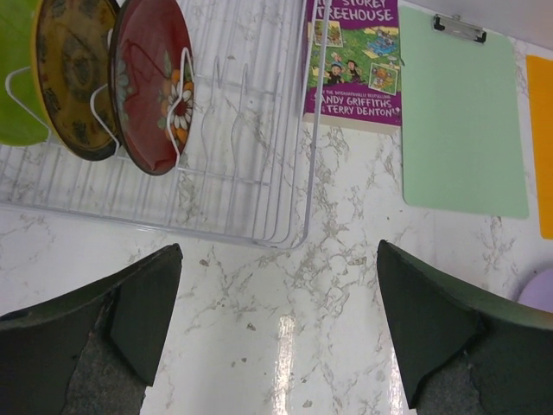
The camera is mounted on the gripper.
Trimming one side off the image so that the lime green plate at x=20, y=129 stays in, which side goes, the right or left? right
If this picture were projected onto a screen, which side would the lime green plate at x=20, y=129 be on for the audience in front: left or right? left
